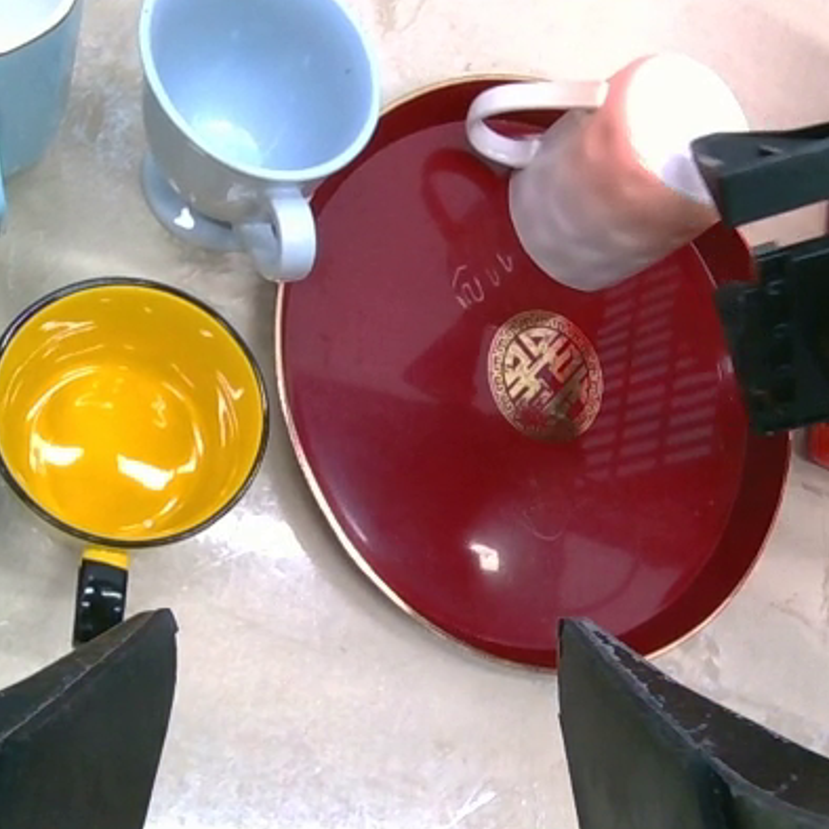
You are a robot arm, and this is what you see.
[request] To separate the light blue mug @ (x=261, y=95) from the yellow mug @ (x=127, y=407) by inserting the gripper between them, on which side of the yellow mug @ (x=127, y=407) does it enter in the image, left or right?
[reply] Right.
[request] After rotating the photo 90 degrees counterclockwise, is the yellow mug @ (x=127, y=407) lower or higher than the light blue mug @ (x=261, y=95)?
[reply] Lower.
